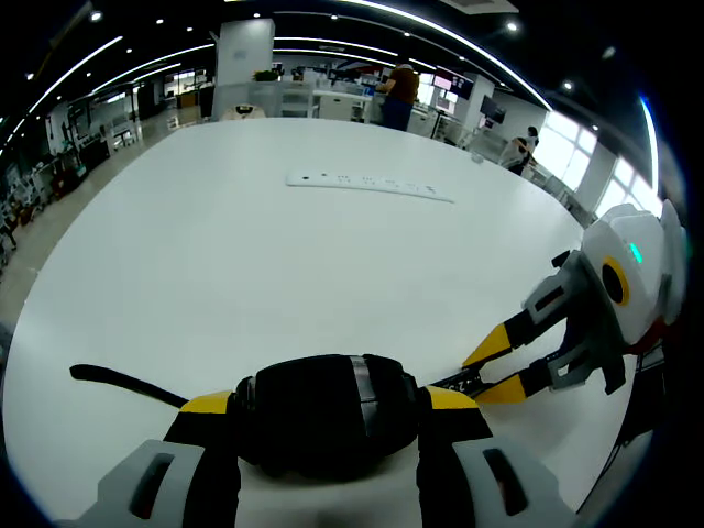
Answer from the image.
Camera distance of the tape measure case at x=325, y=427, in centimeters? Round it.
7 centimeters
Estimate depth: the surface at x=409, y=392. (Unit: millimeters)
86 millimeters
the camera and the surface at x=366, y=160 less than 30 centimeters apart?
nope
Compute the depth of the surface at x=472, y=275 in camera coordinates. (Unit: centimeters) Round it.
25 centimeters
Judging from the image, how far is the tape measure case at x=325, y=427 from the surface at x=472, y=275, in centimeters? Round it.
26 centimeters
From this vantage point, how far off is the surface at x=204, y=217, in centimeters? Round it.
25 centimeters
